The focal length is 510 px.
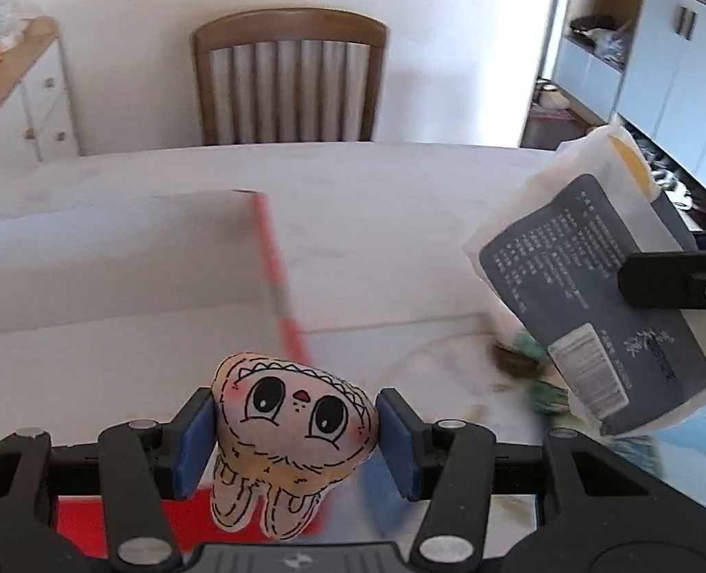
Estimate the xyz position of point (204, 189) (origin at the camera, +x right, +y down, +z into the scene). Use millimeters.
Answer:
(-162, -106, 540)

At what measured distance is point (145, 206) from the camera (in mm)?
336

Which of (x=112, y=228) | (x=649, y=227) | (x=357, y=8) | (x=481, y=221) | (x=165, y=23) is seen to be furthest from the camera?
(x=357, y=8)

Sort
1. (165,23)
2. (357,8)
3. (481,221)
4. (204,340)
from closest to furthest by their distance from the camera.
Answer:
(204,340) < (481,221) < (165,23) < (357,8)

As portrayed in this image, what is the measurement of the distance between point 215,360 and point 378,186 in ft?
0.956

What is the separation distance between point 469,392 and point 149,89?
110.4 centimetres

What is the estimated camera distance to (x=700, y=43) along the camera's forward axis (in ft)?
5.789

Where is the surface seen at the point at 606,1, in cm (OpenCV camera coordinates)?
(164.2, -175.4, 258.6)

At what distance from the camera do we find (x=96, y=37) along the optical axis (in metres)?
0.995

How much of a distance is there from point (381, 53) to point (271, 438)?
1144 mm

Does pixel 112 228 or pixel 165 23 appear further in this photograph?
pixel 165 23

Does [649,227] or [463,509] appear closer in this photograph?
[463,509]

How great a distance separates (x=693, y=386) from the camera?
0.513 feet

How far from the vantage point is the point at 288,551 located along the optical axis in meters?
0.062

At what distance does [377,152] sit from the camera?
2.058 ft

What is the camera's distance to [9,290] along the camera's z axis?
34.0cm

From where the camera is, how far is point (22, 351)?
0.352 metres

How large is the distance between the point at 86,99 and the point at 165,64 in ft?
0.728

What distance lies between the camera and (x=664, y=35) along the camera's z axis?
1961 mm

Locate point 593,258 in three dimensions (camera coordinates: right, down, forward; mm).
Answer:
(91, -10, 180)

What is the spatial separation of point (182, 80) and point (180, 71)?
0.96 inches

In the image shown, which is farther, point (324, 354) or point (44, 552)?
point (324, 354)

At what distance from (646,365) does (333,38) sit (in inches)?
43.31
